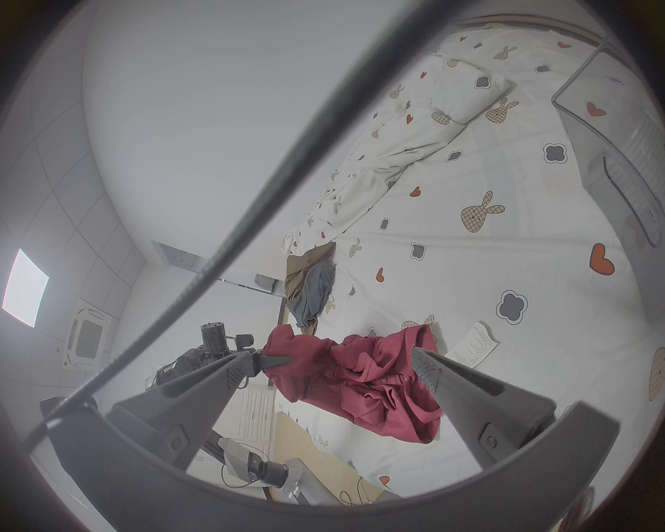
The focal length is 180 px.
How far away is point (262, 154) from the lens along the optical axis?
3.290 feet

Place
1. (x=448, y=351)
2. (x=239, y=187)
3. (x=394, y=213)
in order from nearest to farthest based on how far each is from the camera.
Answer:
(x=448, y=351)
(x=394, y=213)
(x=239, y=187)

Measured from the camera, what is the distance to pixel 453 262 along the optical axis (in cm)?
29.7

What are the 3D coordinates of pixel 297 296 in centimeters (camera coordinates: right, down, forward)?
(-16.4, 14.1, 83.2)

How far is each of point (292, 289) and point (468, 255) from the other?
736 mm

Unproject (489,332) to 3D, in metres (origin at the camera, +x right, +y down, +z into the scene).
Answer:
(0.232, 0.097, 0.203)

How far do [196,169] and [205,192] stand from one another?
8.87 inches

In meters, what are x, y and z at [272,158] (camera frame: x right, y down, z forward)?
(-0.392, -0.702, 1.032)

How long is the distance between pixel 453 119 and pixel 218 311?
148.88 inches

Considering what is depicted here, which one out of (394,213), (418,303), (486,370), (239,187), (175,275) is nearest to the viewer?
(486,370)

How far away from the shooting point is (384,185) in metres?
0.578

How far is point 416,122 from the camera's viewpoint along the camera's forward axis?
40.9 centimetres

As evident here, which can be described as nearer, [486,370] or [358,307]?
[486,370]

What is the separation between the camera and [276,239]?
1.780 meters

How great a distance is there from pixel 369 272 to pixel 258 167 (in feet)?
3.513

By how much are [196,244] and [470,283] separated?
2534mm

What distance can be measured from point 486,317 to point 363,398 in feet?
0.855

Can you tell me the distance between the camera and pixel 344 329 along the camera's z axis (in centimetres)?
58.3

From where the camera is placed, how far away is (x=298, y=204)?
137.7 cm

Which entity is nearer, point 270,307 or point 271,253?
point 271,253

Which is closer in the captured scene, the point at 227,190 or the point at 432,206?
the point at 432,206

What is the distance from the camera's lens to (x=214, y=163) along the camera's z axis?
40.11 inches

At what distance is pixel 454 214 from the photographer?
1.041 feet
